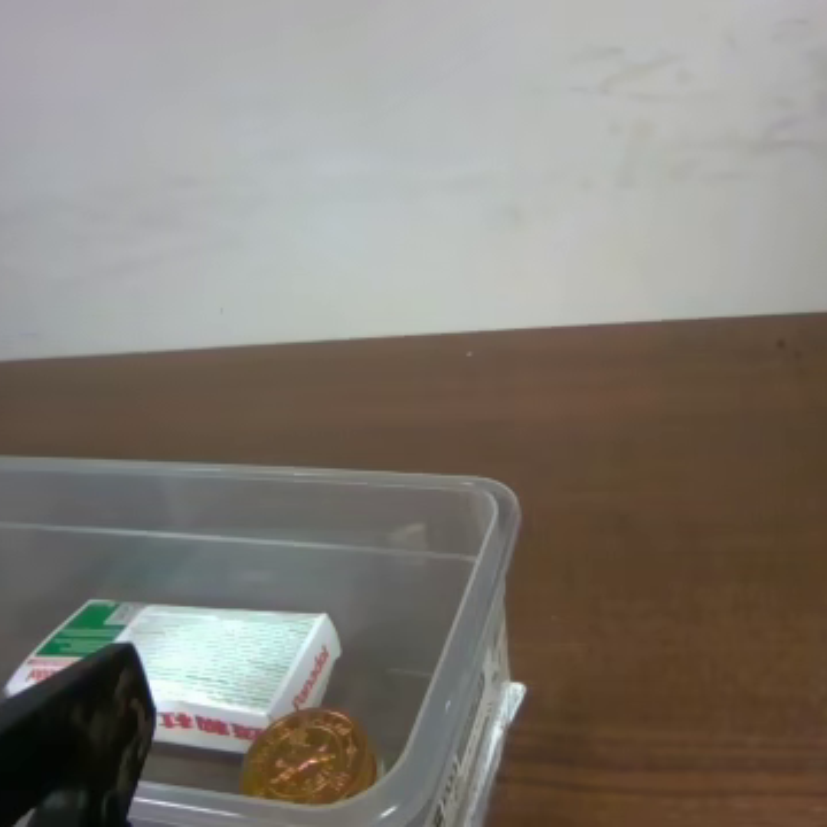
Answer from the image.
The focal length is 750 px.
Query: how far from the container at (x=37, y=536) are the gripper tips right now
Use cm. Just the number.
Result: 31.9
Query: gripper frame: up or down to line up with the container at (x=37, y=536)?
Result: down
